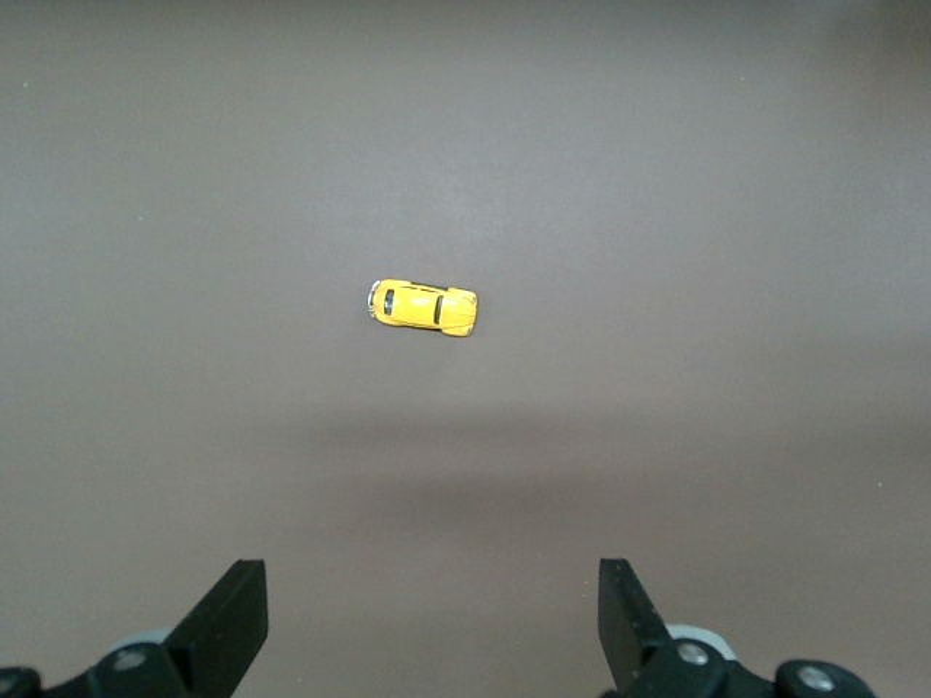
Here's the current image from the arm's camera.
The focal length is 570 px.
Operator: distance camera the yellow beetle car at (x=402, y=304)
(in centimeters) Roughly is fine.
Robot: 56 cm.
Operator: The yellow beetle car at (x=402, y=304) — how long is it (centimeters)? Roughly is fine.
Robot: 11 cm.
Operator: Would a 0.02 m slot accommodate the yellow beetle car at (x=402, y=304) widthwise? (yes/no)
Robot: No.
